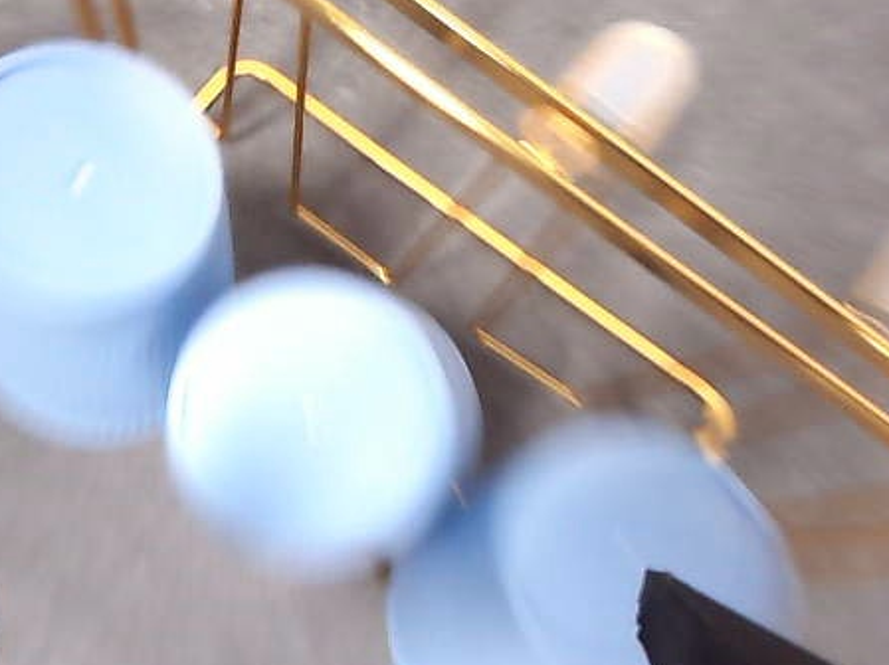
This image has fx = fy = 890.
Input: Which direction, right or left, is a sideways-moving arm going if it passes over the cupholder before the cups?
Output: left
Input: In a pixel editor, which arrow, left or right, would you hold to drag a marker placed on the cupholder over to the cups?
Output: left
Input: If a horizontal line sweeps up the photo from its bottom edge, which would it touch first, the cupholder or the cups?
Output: the cups
